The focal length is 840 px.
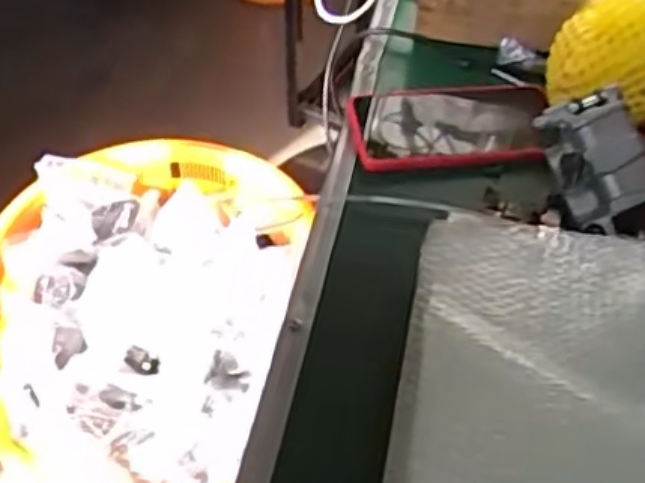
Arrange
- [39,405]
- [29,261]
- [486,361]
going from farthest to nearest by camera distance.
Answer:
[29,261] > [39,405] > [486,361]

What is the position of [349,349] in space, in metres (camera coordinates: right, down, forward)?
(0.016, 0.065, 0.505)

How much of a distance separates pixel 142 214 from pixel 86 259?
0.366 ft

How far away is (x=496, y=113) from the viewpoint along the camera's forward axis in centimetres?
78.5

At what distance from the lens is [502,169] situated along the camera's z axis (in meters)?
0.62

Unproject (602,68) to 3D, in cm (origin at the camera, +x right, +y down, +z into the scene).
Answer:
(20.4, -12.6, 60.7)

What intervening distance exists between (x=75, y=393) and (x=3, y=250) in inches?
8.93

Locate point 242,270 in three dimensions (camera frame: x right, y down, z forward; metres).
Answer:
(-0.112, 0.040, 1.192)

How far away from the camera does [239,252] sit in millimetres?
1223

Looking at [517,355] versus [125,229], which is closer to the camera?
[517,355]

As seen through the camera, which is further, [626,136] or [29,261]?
[29,261]

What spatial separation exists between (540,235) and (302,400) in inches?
6.97

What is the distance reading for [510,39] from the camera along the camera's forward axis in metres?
0.70

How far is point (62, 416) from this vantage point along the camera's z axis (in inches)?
38.87

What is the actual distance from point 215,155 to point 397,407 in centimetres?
92.1

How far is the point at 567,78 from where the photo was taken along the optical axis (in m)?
0.62

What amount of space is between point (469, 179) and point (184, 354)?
57.7 centimetres

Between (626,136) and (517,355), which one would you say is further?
(626,136)

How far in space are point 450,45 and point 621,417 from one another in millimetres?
403

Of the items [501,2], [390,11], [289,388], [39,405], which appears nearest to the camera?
[289,388]

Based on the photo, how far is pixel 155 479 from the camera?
0.97 metres

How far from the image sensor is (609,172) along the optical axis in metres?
0.54

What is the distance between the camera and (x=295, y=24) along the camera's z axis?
1822 mm
